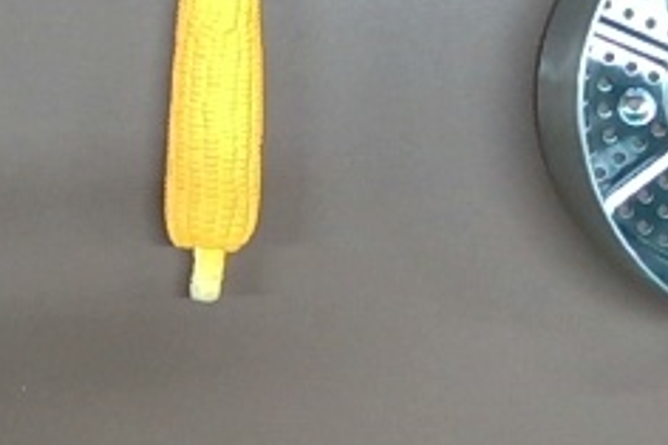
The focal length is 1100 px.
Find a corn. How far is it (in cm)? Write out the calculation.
Location: (216, 92)
Edge pixels: (172, 99), (262, 104)
Apparent size = sqrt((262 - 172)^2 + (104 - 99)^2) = 90 px
Real size ≈ 4.5 cm
Depth = focal length * real size / apparent size = 1100 * 4.5 / 90 = 55.0 cm
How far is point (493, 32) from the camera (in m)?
0.59
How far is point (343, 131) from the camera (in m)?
0.60
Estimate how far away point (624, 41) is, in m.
0.58
